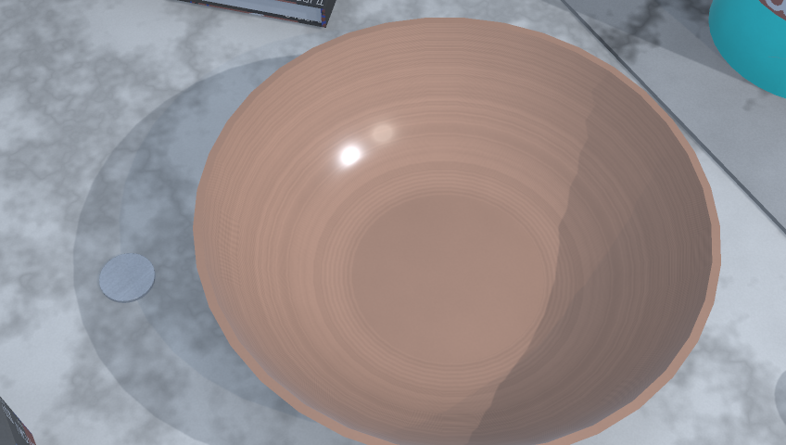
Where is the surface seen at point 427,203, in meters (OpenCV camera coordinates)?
(0.014, -0.008, 0.393)

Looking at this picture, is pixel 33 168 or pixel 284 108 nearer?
pixel 284 108

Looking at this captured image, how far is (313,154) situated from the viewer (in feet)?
1.261

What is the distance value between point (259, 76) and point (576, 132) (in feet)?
0.475

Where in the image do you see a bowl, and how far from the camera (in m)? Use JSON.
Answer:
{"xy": [457, 236], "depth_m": 0.384}

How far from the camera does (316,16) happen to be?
0.445 m

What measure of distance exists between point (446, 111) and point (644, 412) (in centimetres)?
14.3

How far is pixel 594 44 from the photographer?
44.7 cm

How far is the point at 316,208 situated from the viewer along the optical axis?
38.2 centimetres

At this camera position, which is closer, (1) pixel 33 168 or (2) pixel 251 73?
(1) pixel 33 168

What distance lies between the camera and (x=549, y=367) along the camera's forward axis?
1.146 feet

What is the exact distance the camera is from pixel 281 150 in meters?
0.375

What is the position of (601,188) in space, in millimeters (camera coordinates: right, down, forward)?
(82, -13, 380)

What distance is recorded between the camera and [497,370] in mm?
352

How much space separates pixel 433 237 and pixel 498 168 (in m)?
0.042

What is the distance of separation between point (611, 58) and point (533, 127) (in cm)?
7.5

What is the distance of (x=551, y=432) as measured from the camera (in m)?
0.308

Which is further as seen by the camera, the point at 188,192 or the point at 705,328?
the point at 188,192
